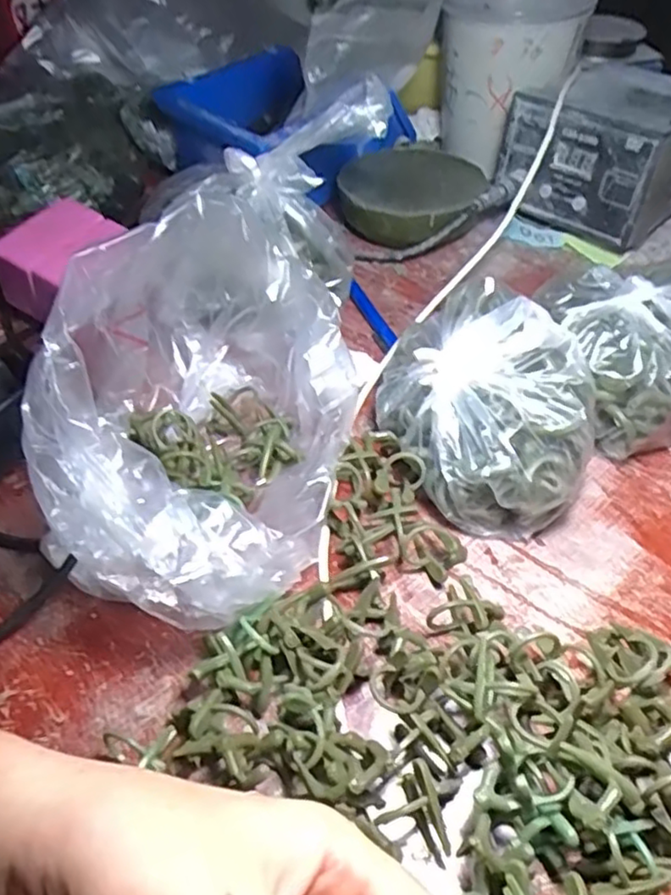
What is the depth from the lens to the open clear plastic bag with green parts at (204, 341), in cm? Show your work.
Opposite edges: (375, 80), (80, 588)
Actual size across the view ≈ 27.9 cm
Apparent size = sqrt((375 - 80)^2 + (588 - 80)^2) = 587 px
Focal length ≈ 660 px
Distance from the camera = focal length * actual size / apparent size = 660 * 27.9 / 587 = 31.4 cm
